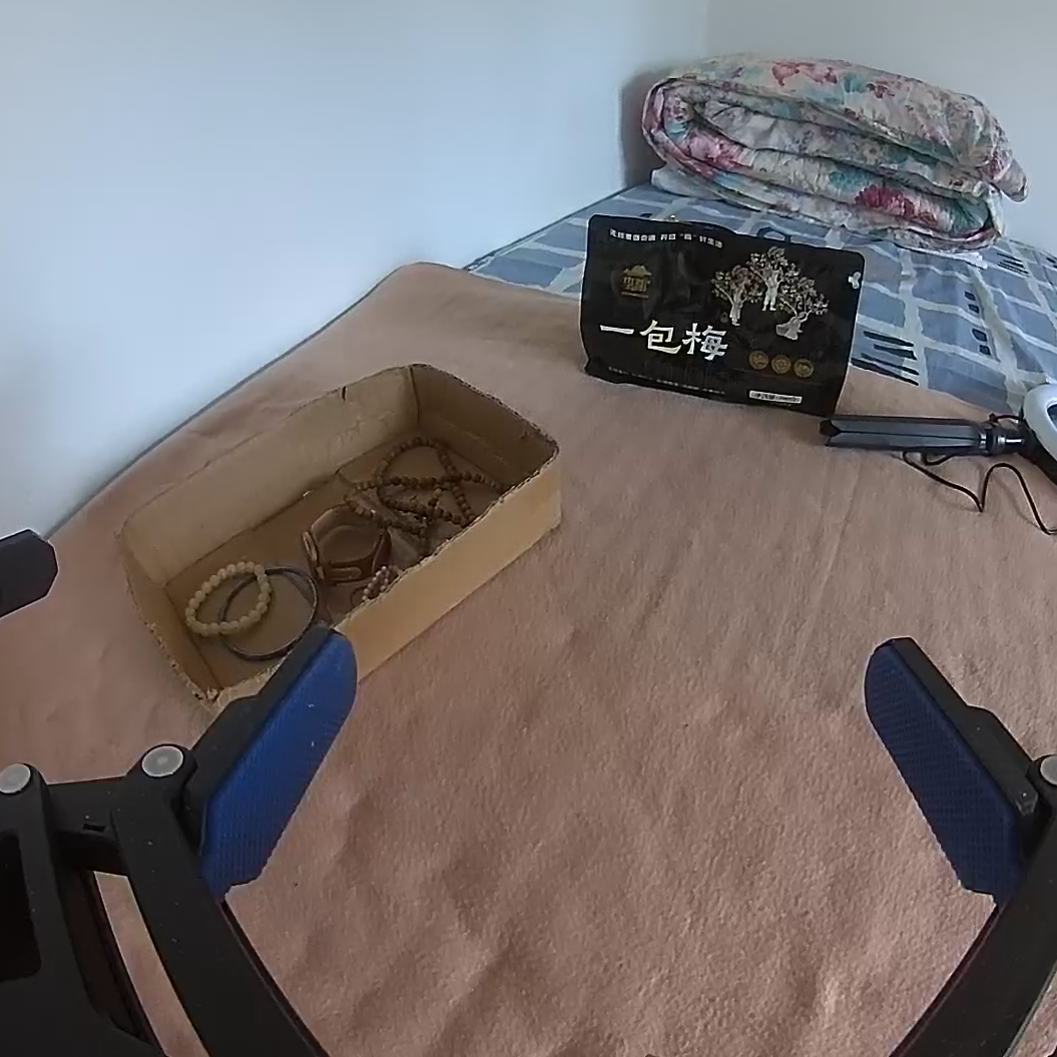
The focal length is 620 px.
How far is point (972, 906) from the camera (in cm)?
20.5
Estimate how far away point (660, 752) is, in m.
0.29
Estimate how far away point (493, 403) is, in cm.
41.2
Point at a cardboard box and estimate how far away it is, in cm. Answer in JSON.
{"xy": [246, 506], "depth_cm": 38.1}
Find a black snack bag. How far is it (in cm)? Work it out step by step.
Position in the image: (713, 311)
Edges: (582, 289), (852, 335)
Size in pixels = √((852 - 582)² + (335 - 289)²) = 274 px
Real size ≈ 23.6 cm
Distance from the camera = focal length · real size / size in pixels = 620 · 23.6 / 274 = 53.4 cm
